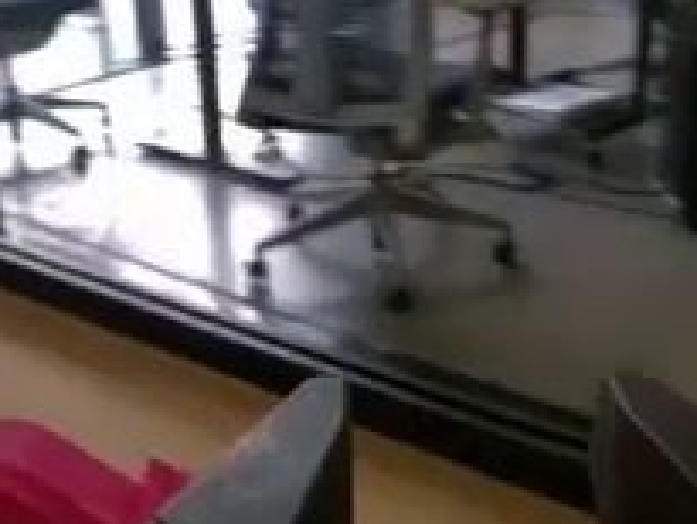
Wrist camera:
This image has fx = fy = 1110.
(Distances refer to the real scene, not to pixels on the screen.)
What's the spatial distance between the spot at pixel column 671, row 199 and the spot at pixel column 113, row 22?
Approx. 7.2 feet
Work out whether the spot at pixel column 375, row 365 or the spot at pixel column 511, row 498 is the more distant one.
The spot at pixel column 375, row 365
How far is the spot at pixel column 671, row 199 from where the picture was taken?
Approx. 10.0 feet
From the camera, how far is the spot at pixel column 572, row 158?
Approx. 11.0 feet
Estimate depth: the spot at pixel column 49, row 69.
Approx. 13.1 feet
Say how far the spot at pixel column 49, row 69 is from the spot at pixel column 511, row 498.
Approx. 12.6 feet
